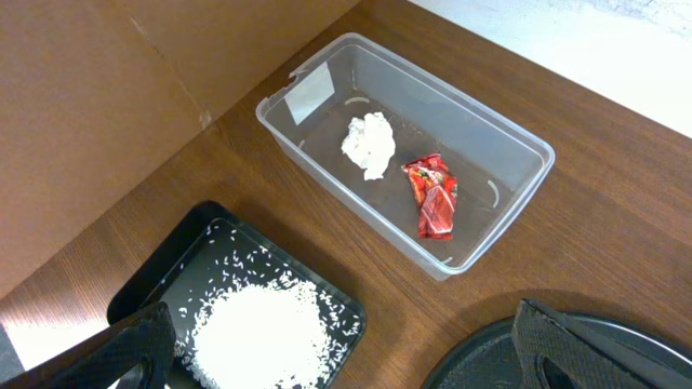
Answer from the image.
The black bin at (146, 292) and the white tissue at (369, 143) sit about 34.5cm from each other.
A gripper closing on the white tissue needs an opening of about 7.0cm.
The camera sees the black bin at a depth of 43.7cm.
